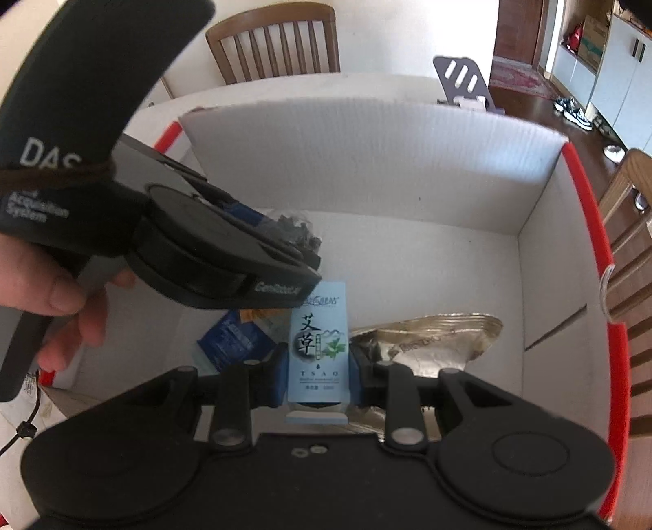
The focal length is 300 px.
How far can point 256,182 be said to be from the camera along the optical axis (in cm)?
24.0

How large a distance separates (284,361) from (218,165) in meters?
0.181

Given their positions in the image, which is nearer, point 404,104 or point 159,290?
point 159,290

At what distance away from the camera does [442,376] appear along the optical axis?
3.31 inches

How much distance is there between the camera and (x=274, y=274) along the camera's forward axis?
0.103 meters

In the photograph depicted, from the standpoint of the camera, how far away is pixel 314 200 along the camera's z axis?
0.813ft

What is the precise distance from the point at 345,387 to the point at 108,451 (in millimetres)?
98

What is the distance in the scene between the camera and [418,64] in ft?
2.782

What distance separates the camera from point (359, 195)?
23.1 centimetres

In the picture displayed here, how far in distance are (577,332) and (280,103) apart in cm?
21.8

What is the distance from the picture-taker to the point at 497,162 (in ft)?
0.540

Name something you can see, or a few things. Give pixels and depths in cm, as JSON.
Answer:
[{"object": "blue packet", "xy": [232, 338], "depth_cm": 20.1}]

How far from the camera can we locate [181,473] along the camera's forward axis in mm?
43

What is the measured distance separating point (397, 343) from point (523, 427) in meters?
0.102

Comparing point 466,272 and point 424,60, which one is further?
point 424,60

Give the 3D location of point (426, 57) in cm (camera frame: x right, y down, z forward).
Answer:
(37.8, -78.5, 81.5)

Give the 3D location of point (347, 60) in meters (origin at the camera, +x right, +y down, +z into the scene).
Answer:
(0.097, -0.783, 0.879)
